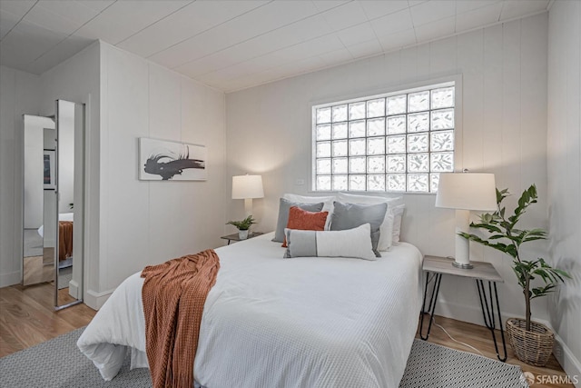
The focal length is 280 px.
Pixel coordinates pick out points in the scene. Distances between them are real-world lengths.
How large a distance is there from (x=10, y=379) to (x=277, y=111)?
130 inches

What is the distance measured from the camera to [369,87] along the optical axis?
302 centimetres

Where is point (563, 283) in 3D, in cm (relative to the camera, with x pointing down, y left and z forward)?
(61, -188, 195)

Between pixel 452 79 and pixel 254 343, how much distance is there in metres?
2.72

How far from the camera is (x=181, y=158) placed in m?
3.51

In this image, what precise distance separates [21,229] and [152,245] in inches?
69.1

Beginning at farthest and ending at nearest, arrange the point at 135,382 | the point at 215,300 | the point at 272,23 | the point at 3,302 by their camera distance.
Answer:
the point at 3,302 > the point at 272,23 > the point at 135,382 > the point at 215,300

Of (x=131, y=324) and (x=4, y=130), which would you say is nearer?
(x=131, y=324)

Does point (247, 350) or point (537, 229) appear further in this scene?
point (537, 229)

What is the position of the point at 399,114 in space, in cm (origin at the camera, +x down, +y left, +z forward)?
(-83, -113, 293)

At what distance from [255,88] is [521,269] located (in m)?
3.41

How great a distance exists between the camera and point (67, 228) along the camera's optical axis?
9.55ft

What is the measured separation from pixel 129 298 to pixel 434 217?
254 centimetres

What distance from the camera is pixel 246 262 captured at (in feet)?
6.75

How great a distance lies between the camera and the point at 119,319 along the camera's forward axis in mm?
1643

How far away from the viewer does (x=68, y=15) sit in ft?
7.71

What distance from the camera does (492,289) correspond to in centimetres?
246

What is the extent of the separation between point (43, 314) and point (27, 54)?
2703 mm

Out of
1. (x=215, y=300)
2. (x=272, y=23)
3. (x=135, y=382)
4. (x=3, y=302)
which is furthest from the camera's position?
(x=3, y=302)

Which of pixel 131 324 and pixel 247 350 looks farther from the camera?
pixel 131 324

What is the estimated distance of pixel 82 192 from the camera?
290cm

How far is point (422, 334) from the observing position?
2.35 m

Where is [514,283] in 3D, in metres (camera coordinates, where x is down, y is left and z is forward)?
(0.74, -1.87, 2.37)
